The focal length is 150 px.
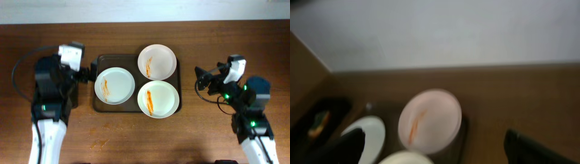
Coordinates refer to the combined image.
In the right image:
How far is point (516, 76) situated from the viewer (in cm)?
47.3

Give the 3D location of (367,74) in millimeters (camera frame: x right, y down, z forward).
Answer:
(-370, -38, 816)

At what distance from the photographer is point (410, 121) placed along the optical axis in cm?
44.8

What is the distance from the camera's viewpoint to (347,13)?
1.944 ft

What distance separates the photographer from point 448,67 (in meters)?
0.625

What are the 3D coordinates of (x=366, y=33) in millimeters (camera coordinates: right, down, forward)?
(-290, -205, 635)

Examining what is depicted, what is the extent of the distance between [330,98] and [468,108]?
609 mm

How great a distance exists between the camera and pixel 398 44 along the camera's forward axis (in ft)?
2.037

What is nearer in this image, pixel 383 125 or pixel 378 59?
pixel 383 125

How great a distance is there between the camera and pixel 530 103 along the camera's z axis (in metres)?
0.390

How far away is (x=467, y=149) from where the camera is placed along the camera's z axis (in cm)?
35.1

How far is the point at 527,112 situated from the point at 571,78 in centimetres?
17.3

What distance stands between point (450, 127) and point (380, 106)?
301 mm

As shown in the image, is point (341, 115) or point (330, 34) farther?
point (330, 34)

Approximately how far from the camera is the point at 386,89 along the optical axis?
64.6cm

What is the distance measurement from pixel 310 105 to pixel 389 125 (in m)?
0.555

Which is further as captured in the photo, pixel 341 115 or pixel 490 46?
pixel 341 115
